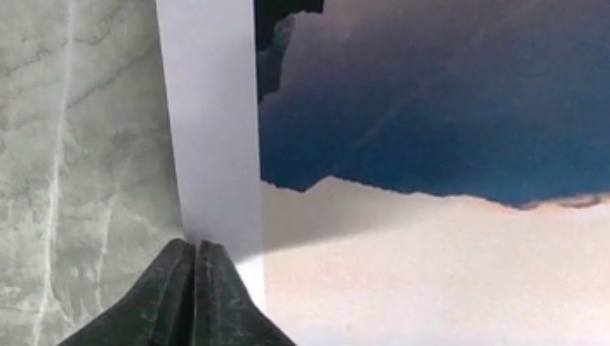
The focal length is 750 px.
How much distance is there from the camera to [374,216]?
149 mm

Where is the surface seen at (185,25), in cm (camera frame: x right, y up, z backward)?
(-2.0, 2.5, -12.5)

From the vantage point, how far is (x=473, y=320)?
0.166 m

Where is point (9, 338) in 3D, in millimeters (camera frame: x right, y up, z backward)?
(-73, -41, -179)

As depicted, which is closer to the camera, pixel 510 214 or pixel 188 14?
pixel 188 14

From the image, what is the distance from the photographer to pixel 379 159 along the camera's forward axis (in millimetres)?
140

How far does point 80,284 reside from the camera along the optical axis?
16.7 cm

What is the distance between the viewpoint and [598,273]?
0.518 feet

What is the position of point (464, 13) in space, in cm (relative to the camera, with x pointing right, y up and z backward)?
(2.5, 2.5, -12.2)

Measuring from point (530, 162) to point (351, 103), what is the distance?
0.114 feet

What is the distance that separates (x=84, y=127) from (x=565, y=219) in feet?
0.307

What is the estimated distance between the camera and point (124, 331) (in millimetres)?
94

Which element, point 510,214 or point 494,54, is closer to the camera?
point 494,54

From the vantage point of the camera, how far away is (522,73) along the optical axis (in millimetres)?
129

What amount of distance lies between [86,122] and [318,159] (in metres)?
0.045

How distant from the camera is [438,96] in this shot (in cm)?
13.2

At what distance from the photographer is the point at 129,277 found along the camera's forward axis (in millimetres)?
165

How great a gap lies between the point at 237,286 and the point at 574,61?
6.6cm

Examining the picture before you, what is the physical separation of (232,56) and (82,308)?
79 mm
